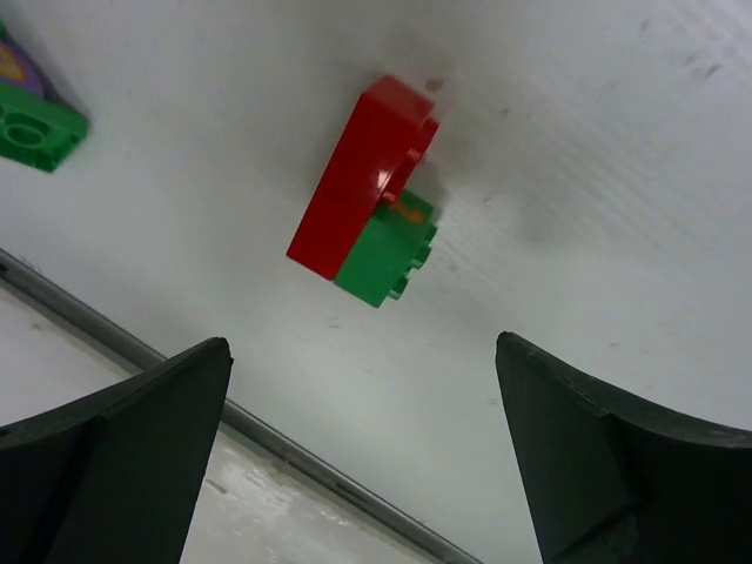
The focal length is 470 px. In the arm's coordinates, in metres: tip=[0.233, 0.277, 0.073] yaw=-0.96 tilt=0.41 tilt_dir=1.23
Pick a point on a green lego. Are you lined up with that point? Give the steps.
Green lego: pixel (393, 246)
Going straight down, the gripper lands at: (379, 307)
Gap right in the image ≈ 0.006 m
Gap up in the image ≈ 0.025 m
Image right, in the arm's axes = (cos(yaw), sin(yaw)) = (cos(-0.96), sin(-0.96)) = (0.574, -0.819)
Image up, in the arm's axes = (-sin(yaw), cos(yaw)) = (0.819, 0.574)
Move = gap right × image right + gap up × image up = 0.006 × (0.574, -0.819) + 0.025 × (0.819, 0.574) = (0.024, 0.009) m
Target = tip + move = (0.233, 0.277) + (0.024, 0.009) = (0.257, 0.286) m
Length of the move = √(0.024² + 0.009²) = 0.026 m
Lined up (within 0.02 m)? 0.026 ≥ 0.02, so no
